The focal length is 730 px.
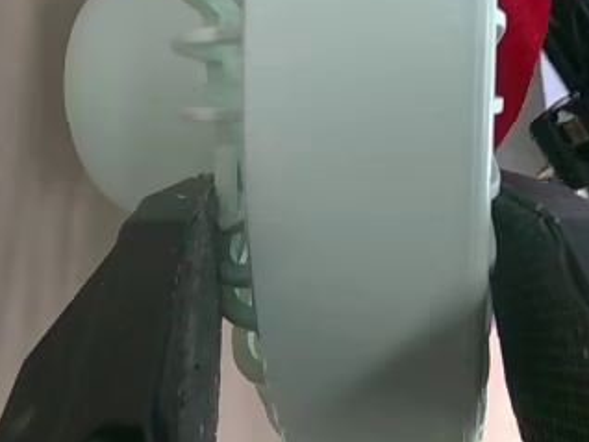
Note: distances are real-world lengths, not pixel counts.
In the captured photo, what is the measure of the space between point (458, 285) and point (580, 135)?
18.0 centimetres

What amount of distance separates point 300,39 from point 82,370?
1.44 inches

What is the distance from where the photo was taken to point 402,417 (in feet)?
0.286

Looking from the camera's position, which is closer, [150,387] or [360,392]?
[150,387]

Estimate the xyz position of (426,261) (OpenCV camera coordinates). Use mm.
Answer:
(13, 4, 75)

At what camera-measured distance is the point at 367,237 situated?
75 mm

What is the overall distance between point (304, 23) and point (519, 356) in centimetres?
4.2

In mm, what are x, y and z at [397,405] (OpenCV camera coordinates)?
(12, 21, 86)

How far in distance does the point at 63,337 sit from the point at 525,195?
4.8 cm

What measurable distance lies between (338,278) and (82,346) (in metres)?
0.027

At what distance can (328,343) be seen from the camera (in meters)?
0.083

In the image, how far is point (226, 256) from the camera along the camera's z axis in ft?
0.277

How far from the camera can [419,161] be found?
7.2 cm

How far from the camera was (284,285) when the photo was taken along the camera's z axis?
81mm

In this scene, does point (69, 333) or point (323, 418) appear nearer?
point (69, 333)

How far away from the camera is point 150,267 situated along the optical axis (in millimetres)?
70

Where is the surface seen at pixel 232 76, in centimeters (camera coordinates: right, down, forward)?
(-0.7, -1.6, 7.9)

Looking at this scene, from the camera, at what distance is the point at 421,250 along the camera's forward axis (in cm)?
7.5

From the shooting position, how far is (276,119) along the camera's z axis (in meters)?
0.074
